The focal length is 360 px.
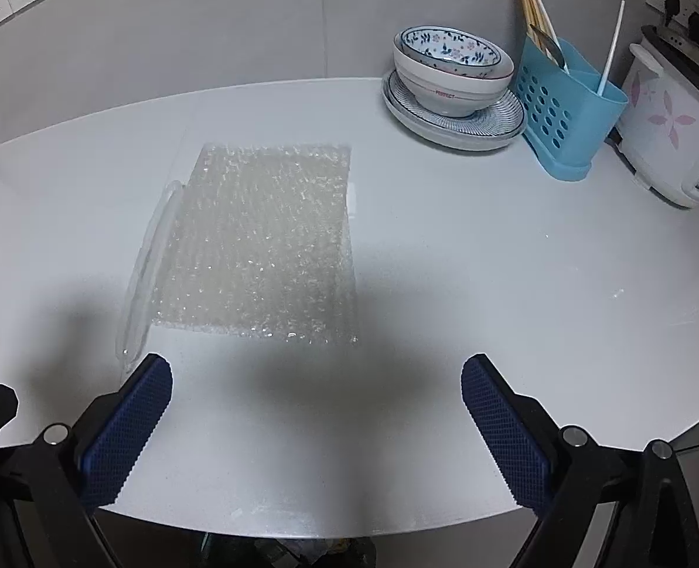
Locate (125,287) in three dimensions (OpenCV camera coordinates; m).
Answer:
(-0.216, 0.006, 0.304)

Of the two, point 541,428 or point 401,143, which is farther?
point 401,143

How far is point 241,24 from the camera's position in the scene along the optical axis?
14.57 inches

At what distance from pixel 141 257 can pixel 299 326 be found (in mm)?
179

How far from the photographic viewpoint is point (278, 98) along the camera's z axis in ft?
1.45

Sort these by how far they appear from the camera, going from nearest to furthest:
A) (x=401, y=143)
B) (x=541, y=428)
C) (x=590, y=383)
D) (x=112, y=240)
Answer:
(x=541, y=428), (x=590, y=383), (x=112, y=240), (x=401, y=143)

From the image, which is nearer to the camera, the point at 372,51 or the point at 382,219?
the point at 382,219

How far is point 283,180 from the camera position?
0.36m

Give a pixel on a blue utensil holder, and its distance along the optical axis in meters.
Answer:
(566, 112), 0.329 meters

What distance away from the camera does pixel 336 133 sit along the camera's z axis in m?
0.41

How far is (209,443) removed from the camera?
24.6 centimetres

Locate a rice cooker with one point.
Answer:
(686, 136)

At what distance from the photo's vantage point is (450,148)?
40.3 cm

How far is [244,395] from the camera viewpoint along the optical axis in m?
0.27

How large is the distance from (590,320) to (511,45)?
401 mm

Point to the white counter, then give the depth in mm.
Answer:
(487, 259), 332 mm

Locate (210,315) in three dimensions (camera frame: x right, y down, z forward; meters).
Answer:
(-0.119, 0.028, 0.294)

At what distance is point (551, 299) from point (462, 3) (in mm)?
388

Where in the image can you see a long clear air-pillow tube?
(147,265)

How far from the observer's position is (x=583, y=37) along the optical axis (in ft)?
1.24

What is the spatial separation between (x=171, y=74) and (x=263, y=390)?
46.0 centimetres
